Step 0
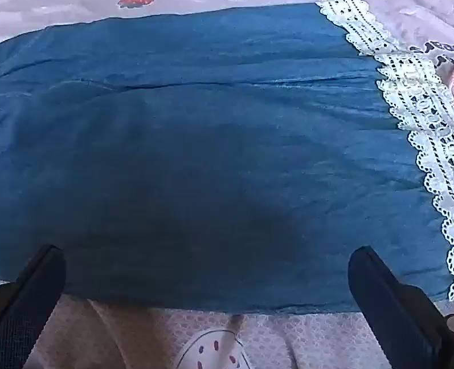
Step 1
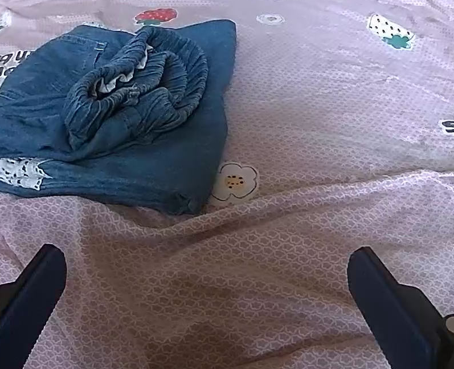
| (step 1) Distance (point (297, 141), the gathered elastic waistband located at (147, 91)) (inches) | 4 |
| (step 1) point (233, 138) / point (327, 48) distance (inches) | 7 |
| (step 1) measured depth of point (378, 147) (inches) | 9 |
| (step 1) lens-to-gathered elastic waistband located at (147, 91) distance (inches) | 9 |
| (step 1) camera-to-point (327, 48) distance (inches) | 13 |
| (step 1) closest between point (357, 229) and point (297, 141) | point (357, 229) |
